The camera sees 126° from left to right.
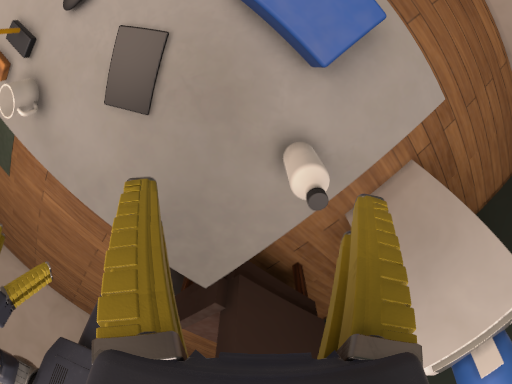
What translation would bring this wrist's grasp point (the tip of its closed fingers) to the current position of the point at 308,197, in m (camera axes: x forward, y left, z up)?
(0.190, -0.077, 0.006)

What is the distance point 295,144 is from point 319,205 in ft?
0.557

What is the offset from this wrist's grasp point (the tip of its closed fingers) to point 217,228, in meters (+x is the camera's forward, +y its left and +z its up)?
(0.443, 0.100, -0.080)

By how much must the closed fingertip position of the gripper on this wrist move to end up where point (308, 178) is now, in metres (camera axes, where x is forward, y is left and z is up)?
(0.213, -0.083, 0.036)

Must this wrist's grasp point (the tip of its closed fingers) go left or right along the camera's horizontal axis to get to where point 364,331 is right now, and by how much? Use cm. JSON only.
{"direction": "right", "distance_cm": 3.3}

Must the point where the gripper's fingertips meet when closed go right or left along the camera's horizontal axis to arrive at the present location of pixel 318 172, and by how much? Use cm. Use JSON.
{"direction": "right", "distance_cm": 10.0}

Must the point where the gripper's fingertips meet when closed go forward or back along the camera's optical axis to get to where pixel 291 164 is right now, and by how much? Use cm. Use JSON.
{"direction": "forward", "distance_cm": 26.0}

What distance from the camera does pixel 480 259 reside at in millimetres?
614

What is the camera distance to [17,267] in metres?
1.928

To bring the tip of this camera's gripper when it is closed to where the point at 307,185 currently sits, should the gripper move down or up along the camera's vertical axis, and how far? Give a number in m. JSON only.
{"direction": "up", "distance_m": 0.024}

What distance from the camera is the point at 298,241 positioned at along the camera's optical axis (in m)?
1.622

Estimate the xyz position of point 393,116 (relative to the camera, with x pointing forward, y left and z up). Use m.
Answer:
(0.435, -0.305, 0.168)

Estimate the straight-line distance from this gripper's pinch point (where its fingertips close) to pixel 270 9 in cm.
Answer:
31.3

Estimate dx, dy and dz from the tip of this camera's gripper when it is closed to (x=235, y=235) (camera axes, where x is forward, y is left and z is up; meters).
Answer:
(0.455, 0.054, -0.100)

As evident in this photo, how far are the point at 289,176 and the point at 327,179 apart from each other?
0.066m

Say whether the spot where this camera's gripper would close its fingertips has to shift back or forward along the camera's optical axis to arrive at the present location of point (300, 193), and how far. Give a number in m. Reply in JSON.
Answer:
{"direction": "forward", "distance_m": 0.229}

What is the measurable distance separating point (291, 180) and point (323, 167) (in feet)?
0.191

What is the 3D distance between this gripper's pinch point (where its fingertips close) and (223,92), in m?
0.350

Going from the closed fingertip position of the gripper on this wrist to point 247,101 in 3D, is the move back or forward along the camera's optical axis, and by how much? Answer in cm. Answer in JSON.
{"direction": "forward", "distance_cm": 28.4}

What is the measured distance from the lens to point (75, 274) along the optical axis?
1.976 m
